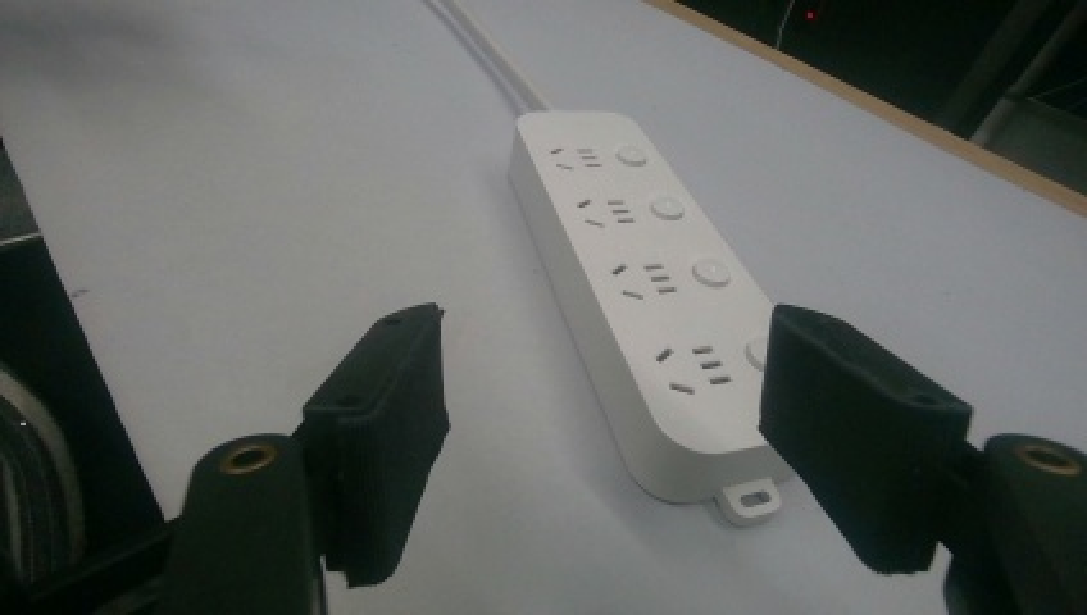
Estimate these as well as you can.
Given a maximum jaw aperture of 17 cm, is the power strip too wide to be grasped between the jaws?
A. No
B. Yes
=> A. No
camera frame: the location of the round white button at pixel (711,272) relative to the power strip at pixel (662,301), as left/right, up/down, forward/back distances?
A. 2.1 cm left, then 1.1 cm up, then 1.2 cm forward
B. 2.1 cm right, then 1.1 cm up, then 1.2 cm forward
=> B. 2.1 cm right, then 1.1 cm up, then 1.2 cm forward
